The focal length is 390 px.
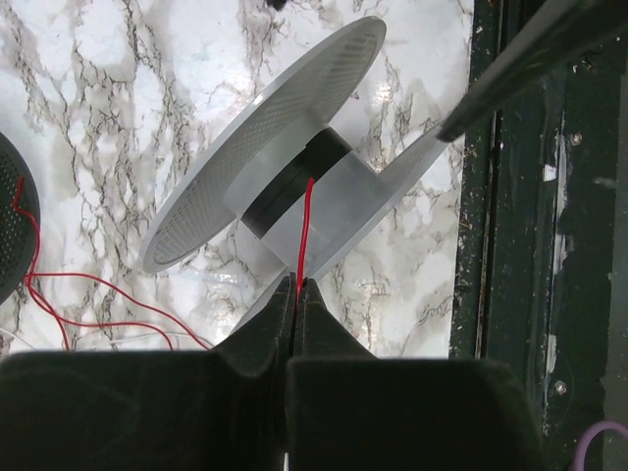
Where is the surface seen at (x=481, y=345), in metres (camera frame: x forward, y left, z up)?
(0.369, -0.159, -0.102)

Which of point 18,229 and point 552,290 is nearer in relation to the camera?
point 18,229

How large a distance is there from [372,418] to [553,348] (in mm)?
411

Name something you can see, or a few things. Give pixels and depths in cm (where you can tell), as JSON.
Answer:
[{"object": "thin dark-red wire", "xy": [304, 231]}, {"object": "light grey plastic spool", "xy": [260, 147], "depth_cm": 19.7}]

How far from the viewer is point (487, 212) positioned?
1.225 feet

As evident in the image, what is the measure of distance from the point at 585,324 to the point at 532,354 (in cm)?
6.1

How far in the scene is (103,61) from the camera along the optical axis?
0.329m

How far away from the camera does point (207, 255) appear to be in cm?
33.4

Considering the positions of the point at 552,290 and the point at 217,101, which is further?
the point at 552,290

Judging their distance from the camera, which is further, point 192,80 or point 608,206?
point 608,206

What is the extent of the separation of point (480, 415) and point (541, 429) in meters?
0.419

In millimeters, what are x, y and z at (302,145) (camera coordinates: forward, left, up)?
(207, 7, 51)

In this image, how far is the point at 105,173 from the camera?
32.7cm

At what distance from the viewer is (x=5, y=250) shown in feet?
1.014

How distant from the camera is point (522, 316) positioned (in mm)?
366

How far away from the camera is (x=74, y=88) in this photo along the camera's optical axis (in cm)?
32.6

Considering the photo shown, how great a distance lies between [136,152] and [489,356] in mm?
372

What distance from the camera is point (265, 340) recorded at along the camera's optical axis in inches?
3.43
